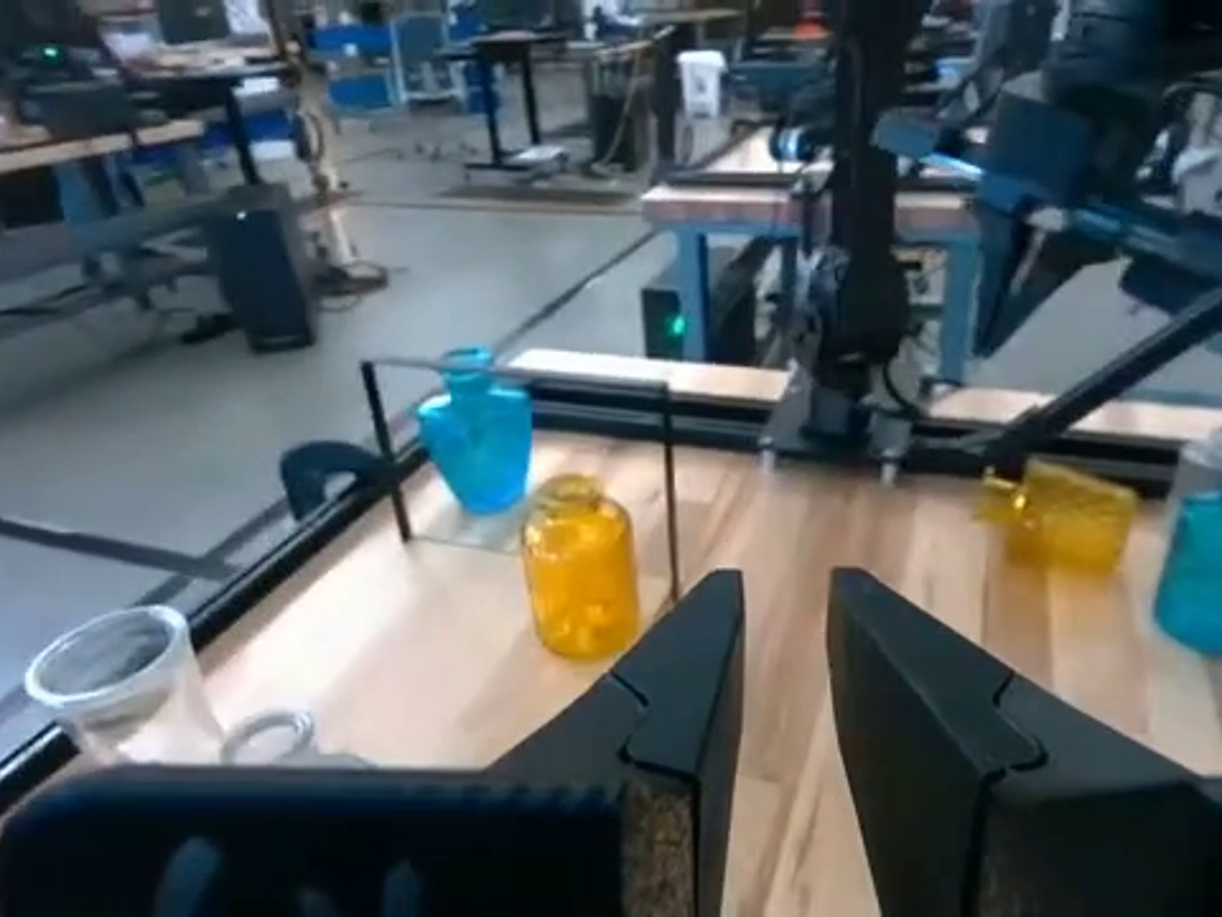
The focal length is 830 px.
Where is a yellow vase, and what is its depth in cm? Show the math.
Location: (576, 531)
Edges: (570, 474), (589, 659)
Size in the image = sqrt((589 - 570)^2 + (659 - 474)^2) = 186 px
Real size ≈ 10.5 cm
Distance = focal length * real size / size in the image = 830 * 10.5 / 186 = 46.9 cm
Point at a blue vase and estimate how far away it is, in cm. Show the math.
Location: (474, 419)
Edges: (474, 350), (474, 513)
Size in the image = 513 - 350 = 163 px
Real size ≈ 13.4 cm
Distance = focal length * real size / size in the image = 830 * 13.4 / 163 = 68.2 cm
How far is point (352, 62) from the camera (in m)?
6.11
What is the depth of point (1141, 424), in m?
0.76
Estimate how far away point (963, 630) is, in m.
0.54
